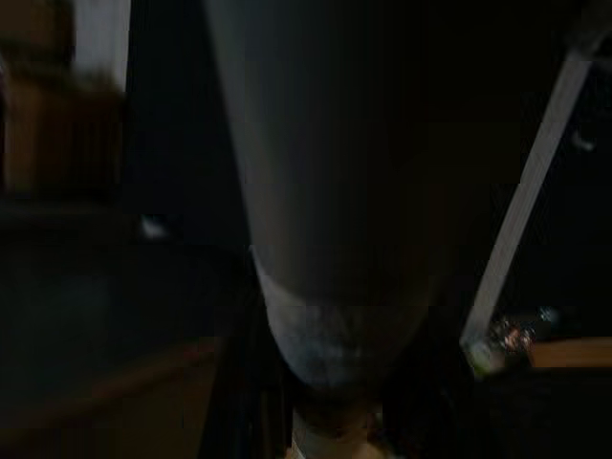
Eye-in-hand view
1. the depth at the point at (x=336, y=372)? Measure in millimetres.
64
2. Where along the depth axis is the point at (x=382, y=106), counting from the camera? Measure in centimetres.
4.2
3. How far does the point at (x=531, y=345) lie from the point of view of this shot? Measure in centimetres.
67.1
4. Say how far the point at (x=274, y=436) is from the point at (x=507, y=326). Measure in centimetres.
74.4
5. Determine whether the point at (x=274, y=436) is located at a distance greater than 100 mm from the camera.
No
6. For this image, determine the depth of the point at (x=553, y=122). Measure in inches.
24.4
